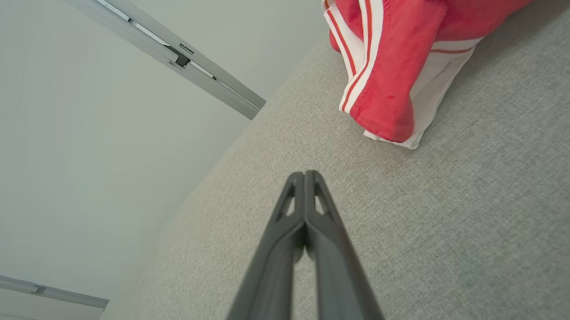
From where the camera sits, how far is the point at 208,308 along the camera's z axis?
0.27 meters

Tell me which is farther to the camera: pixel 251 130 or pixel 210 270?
pixel 251 130

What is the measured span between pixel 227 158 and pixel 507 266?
14.16 inches

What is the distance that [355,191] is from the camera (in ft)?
0.66

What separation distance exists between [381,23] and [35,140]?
0.81 meters

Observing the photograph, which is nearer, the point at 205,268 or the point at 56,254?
the point at 205,268

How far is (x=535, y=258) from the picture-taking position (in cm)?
11.5

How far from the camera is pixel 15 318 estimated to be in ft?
3.08

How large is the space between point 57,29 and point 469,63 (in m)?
0.71

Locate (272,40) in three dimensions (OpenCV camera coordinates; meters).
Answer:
(-0.028, -0.271, 0.629)

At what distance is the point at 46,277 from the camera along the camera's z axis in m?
0.92

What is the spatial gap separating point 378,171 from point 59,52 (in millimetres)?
685

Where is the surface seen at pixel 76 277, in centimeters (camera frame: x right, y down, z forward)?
(-70.7, 39.9, 94.1)

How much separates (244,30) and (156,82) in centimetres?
23.1

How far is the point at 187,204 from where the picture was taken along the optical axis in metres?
0.46

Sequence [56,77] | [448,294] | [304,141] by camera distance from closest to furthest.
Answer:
[448,294] < [304,141] < [56,77]

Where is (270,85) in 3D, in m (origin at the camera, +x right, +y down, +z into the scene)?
(-0.037, -0.187, 0.700)

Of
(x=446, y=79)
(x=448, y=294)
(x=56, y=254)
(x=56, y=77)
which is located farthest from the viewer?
(x=56, y=254)

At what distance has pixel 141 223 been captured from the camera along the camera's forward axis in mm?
842

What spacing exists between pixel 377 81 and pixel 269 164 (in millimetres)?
161

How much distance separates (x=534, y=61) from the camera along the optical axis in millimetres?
149

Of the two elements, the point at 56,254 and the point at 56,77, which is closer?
the point at 56,77

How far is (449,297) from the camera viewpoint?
0.13m
